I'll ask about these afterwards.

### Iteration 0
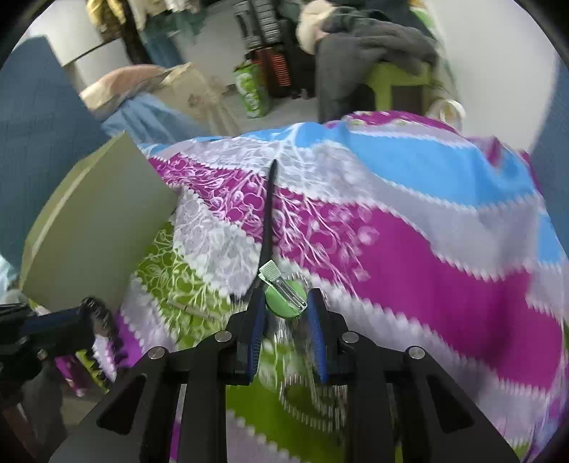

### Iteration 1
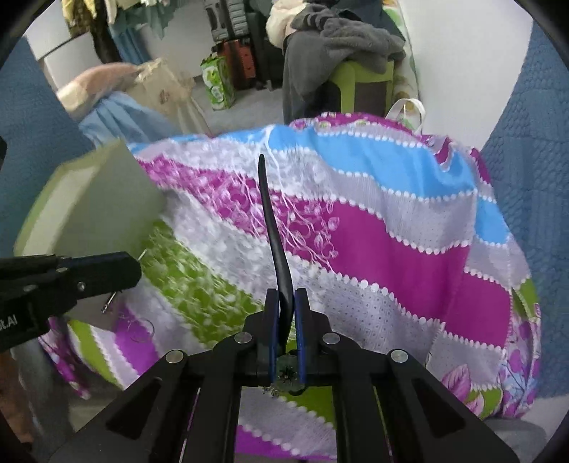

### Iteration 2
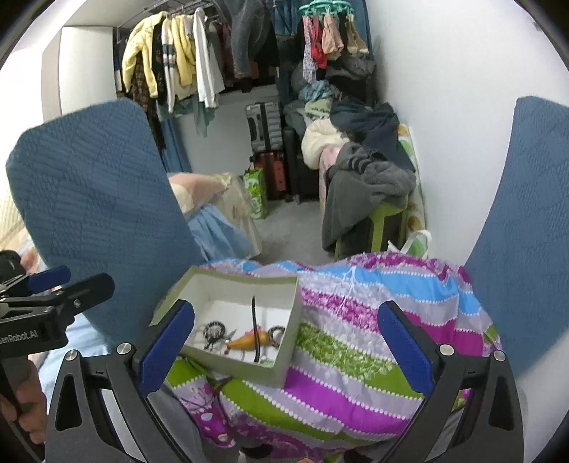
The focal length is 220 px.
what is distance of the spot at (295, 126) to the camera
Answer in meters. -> 1.471 m
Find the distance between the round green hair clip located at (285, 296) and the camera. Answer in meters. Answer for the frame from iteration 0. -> 0.119 m
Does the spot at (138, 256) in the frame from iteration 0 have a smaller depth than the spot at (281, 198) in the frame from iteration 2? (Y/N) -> Y
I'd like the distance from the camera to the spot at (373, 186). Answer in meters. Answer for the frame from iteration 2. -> 0.730 m
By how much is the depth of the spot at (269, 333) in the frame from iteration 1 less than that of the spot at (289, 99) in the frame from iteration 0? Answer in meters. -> 1.292 m
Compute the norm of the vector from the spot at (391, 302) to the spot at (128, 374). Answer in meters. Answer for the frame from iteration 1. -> 0.252 m
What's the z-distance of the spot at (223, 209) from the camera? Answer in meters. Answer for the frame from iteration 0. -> 0.202 m
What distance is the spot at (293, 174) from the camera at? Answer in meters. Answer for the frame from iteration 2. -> 1.656 m
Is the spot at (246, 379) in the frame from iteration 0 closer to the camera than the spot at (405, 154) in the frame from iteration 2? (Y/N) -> Y
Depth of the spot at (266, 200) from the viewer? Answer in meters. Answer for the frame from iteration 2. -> 1.708 m
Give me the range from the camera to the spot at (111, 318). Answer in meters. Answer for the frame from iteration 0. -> 0.156 m
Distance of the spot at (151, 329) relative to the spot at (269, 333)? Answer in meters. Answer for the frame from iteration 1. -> 0.154 m
